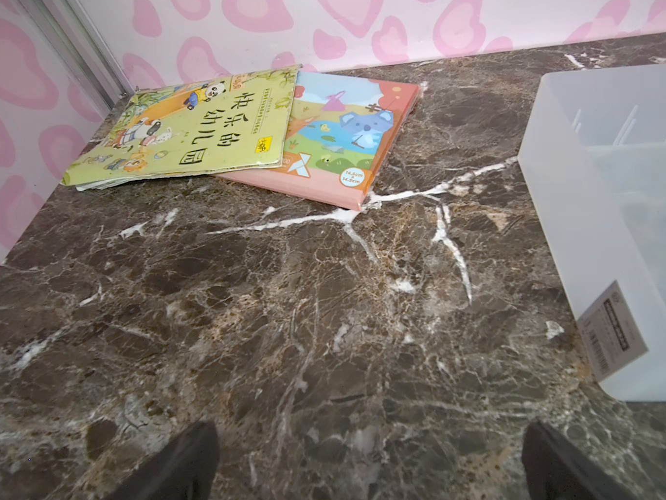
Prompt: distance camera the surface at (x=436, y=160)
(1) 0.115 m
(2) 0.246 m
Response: 2

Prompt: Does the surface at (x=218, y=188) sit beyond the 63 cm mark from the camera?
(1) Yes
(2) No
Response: 2

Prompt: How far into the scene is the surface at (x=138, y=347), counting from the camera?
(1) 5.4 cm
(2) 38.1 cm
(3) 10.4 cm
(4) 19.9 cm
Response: 4

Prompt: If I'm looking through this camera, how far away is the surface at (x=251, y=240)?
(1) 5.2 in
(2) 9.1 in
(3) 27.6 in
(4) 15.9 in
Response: 2

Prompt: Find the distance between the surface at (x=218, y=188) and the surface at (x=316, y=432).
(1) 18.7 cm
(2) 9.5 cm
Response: 1

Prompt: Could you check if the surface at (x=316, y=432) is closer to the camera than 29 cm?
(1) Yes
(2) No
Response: 1

